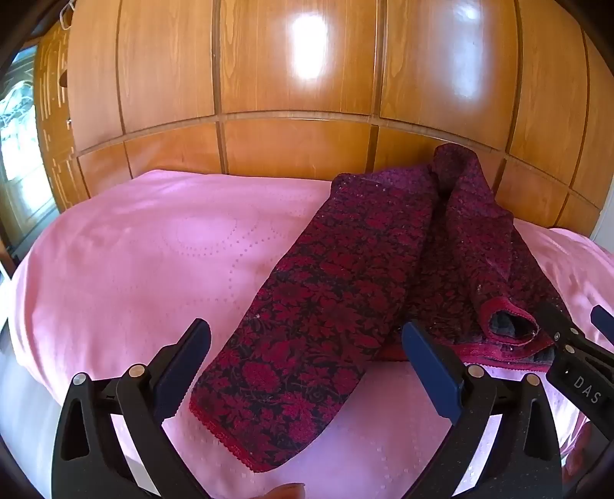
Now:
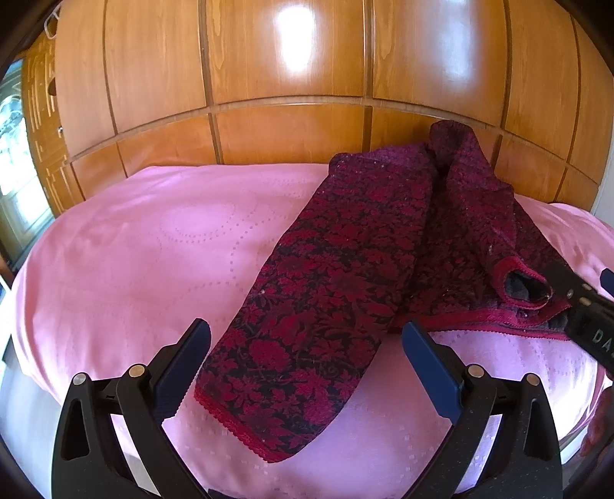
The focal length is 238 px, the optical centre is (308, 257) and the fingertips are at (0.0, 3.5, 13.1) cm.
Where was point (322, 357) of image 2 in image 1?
[309, 383]
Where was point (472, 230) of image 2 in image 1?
[465, 265]
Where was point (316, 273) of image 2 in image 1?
[310, 301]
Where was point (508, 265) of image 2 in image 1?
[494, 306]
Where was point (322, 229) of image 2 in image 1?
[318, 256]
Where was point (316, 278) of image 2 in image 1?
[309, 307]
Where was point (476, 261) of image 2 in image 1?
[466, 295]
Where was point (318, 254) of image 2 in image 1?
[312, 283]
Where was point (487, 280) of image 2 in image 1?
[474, 316]
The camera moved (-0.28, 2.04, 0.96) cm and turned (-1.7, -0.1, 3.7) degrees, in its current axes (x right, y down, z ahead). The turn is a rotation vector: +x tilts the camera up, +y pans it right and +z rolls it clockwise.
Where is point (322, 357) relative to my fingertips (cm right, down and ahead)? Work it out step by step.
In image 1: (309, 383)
Lens distortion: too large to triangulate
Depth by eye ≈ 16.0 cm
Right of the camera ≈ 1.0 cm
Down from the camera ≈ 7.2 cm
Offset = (right, down, depth) − fingertips = (1.0, 7.2, 16.0) − (0.0, 3.5, 13.1) = (1.0, 3.7, 2.9) cm
Between the fingers? no
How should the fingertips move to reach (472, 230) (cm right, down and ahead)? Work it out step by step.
In image 1: (465, 265)
Lens distortion: too large to triangulate
Depth by eye ≈ 22.6 cm
Right of the camera ≈ 19.0 cm
Down from the camera ≈ -3.2 cm
Offset = (right, down, depth) − fingertips = (19.0, -3.2, 22.6) − (0.0, 3.5, 13.1) = (19.0, -6.7, 9.5) cm
Between the fingers? no
